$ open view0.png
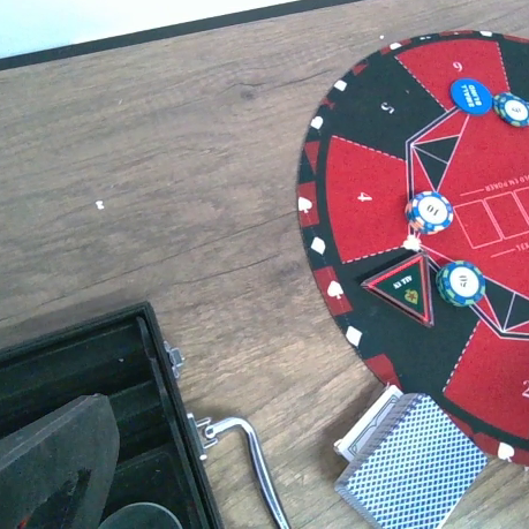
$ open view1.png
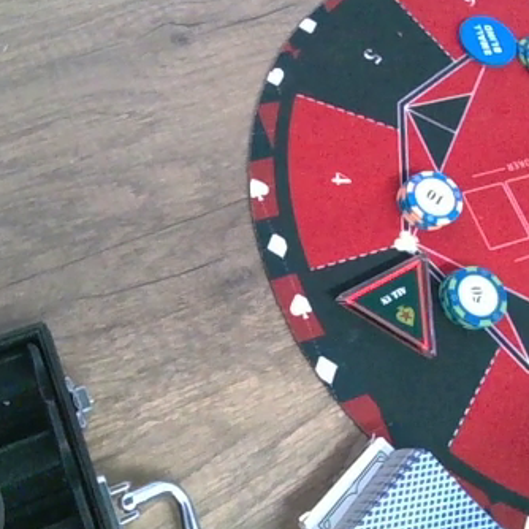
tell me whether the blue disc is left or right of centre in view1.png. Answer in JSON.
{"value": "right"}
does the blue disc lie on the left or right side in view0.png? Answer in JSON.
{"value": "right"}
